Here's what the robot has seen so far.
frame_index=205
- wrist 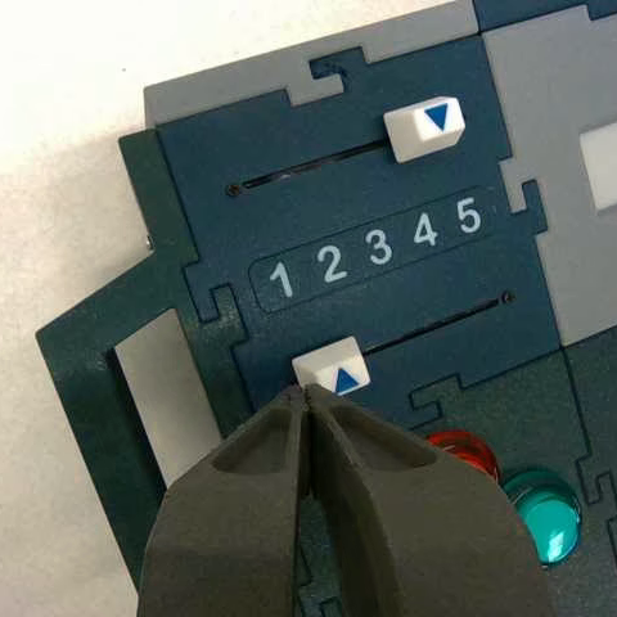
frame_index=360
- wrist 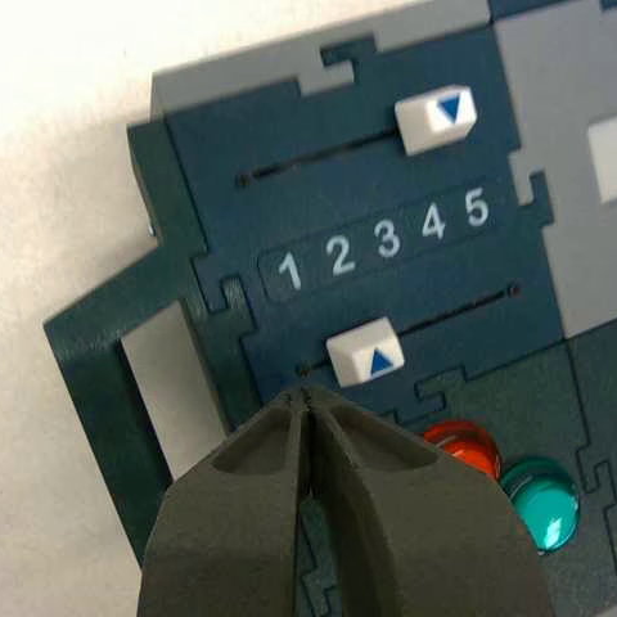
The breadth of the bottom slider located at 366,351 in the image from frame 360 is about 2 cm.
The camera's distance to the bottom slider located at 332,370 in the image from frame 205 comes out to 15 cm.
